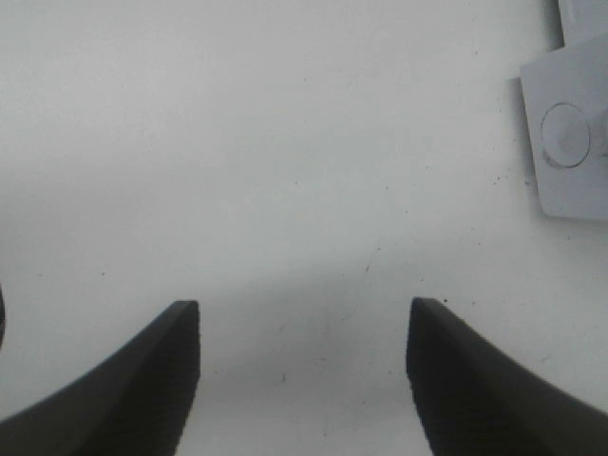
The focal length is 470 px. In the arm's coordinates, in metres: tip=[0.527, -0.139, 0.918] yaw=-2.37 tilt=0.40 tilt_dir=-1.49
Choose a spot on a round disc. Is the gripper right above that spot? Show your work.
Round disc: pixel (566, 142)
Spot straight below the gripper: (226, 250)
Gap right in the image ≈ 0.178 m
Gap up in the image ≈ 0.061 m
Image right, in the arm's axes = (cos(yaw), sin(yaw)) = (cos(-2.37), sin(-2.37)) = (-0.717, -0.697)
Image up, in the arm's axes = (-sin(yaw), cos(yaw)) = (0.697, -0.717)
Move = gap right · image right + gap up · image up = 0.178 · (-0.717, -0.697) + 0.061 · (0.697, -0.717) = (-0.085, -0.168) m
New position = tip + move = (0.527, -0.139) + (-0.085, -0.168) = (0.442, -0.307) m
Distance to move = √((-0.085)² + (-0.168)²) = 0.188 m
Lined up (within 0.02 m)? 0.188 ≥ 0.02, so no
